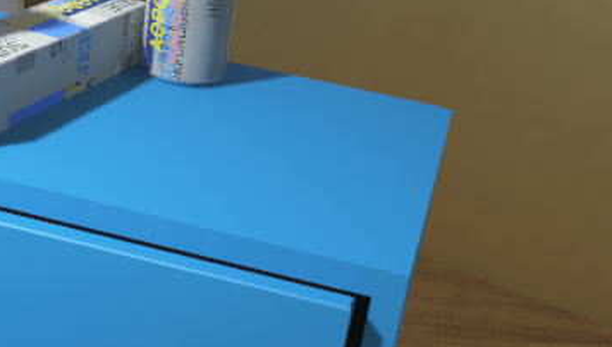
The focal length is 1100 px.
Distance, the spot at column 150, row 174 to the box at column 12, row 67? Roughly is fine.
Approximately 90 mm
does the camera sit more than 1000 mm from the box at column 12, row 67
No
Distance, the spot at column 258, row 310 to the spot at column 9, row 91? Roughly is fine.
Approximately 177 mm
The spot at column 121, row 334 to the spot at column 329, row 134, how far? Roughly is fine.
Approximately 182 mm
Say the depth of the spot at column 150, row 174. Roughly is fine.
Approximately 546 mm
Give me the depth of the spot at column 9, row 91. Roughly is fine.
Approximately 560 mm
